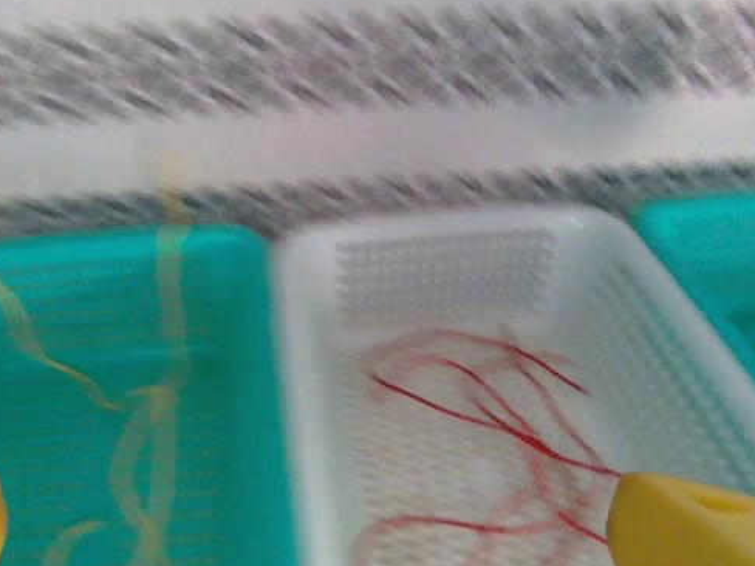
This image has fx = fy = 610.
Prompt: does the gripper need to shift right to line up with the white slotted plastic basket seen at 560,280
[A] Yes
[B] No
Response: A

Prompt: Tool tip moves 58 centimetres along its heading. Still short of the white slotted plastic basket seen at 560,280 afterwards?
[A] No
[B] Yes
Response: A

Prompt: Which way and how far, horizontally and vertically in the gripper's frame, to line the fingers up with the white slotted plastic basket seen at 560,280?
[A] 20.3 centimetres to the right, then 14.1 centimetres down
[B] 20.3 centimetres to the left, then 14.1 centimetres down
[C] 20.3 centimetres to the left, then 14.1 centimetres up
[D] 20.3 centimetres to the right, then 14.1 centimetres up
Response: A

